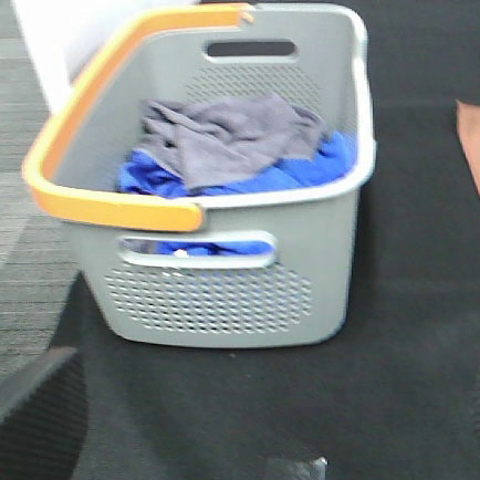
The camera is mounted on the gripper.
### How distant is the basket at <281, 295> from the gripper fingertips? Round it. Tell me briefly.
My estimate: 0.33 m.

